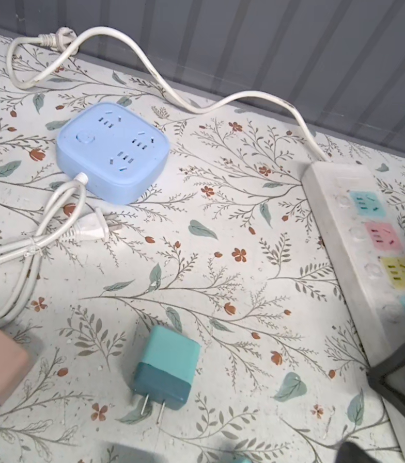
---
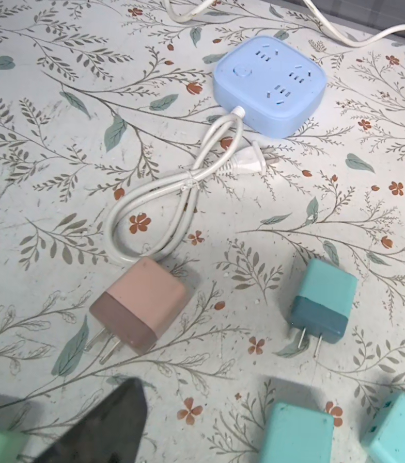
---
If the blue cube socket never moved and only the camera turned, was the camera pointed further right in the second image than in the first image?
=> no
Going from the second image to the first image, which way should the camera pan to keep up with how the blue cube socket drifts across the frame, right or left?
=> left
